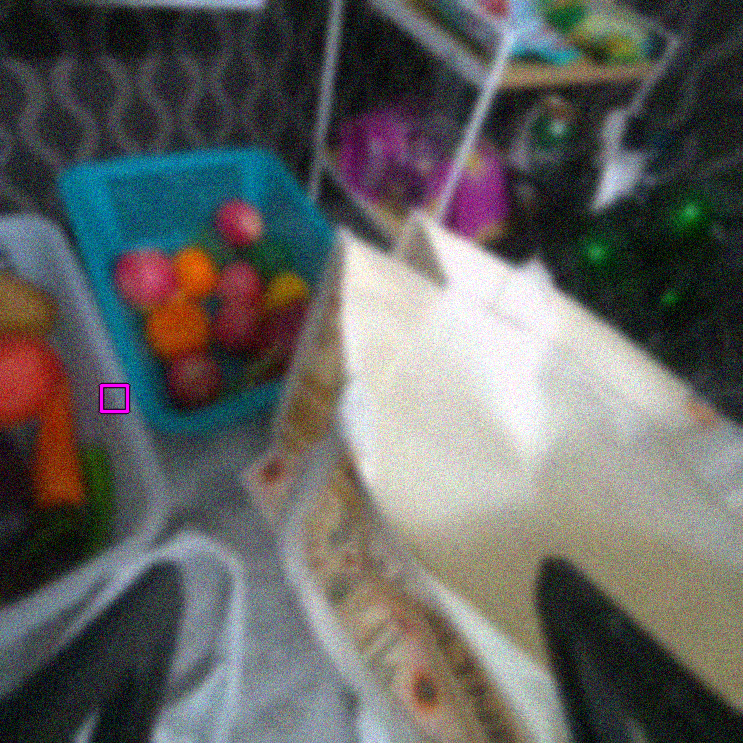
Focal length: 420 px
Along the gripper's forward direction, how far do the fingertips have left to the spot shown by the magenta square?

22.4 centimeters

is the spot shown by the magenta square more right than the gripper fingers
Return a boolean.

False

